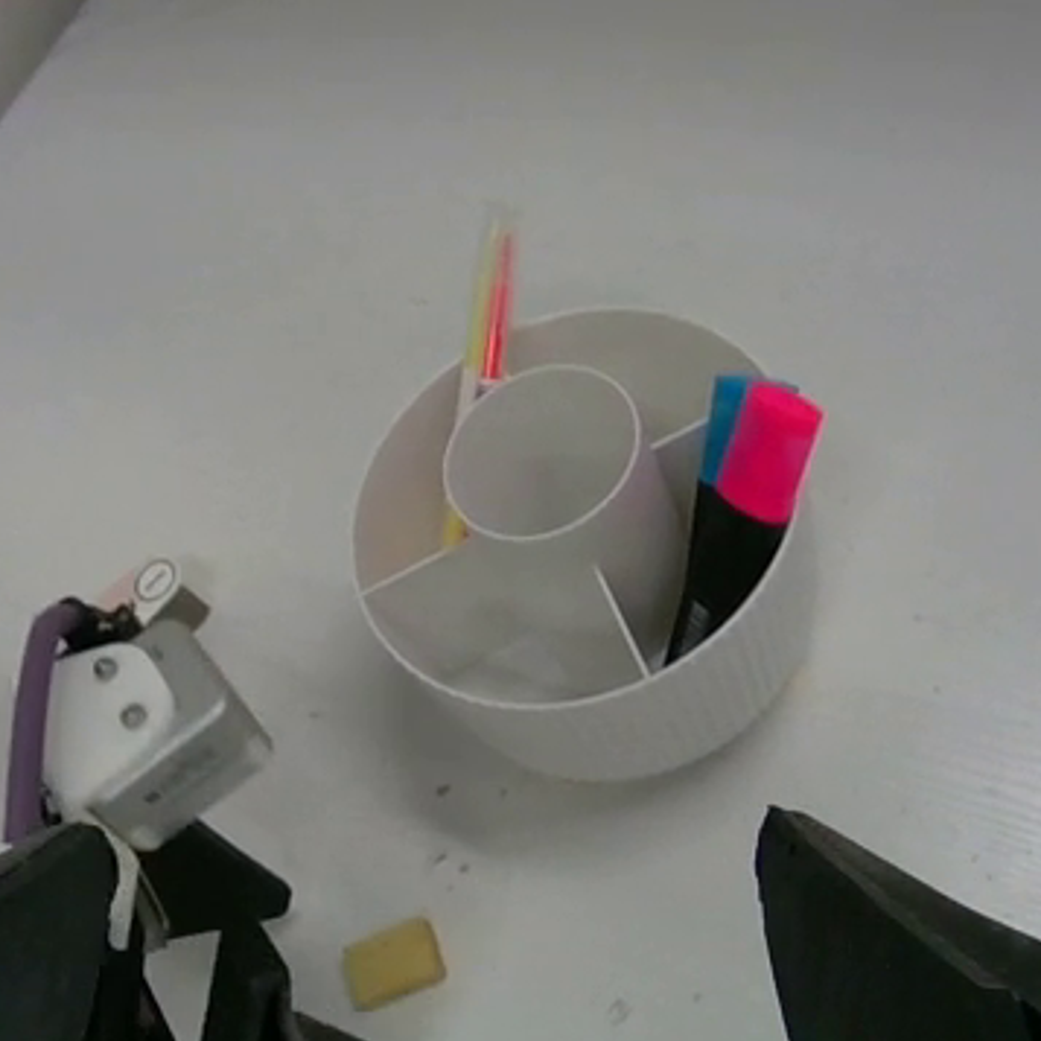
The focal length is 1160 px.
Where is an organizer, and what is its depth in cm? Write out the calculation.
Position in the image: (535, 625)
Edge pixels: (508, 350), (671, 768)
Span in the image = √((671 − 508)² + (768 − 350)²) = 449 px
True span ≈ 15.4 cm
Depth = focal length × true span ÷ span in the image = 1160 × 15.4 ÷ 449 = 39.8 cm
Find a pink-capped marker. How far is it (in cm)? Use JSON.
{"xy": [774, 438], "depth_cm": 31.8}
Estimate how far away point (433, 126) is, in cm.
60.0
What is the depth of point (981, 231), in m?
0.459
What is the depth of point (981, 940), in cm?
9.7
